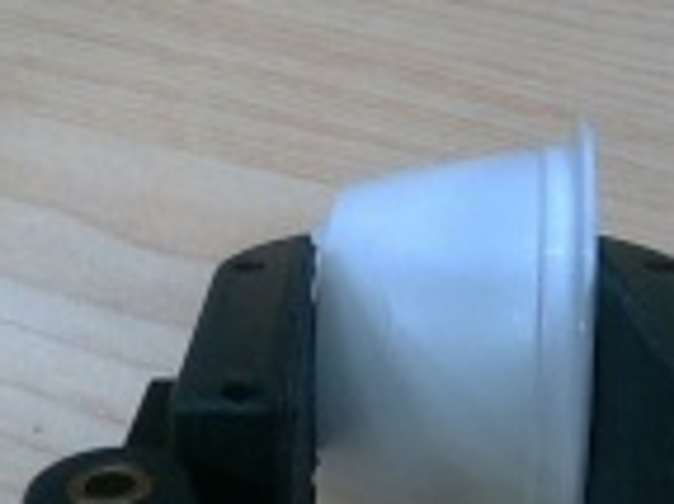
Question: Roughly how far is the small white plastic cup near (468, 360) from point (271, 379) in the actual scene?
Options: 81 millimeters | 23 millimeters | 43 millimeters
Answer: 23 millimeters

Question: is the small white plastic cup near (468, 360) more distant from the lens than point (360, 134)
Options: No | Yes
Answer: No

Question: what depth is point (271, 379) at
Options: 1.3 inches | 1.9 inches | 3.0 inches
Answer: 3.0 inches

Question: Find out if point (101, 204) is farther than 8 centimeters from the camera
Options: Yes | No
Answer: Yes

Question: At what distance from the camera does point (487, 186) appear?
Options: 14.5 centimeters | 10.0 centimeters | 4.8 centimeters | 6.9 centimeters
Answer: 10.0 centimeters

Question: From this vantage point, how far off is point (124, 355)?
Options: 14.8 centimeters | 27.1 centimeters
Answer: 14.8 centimeters

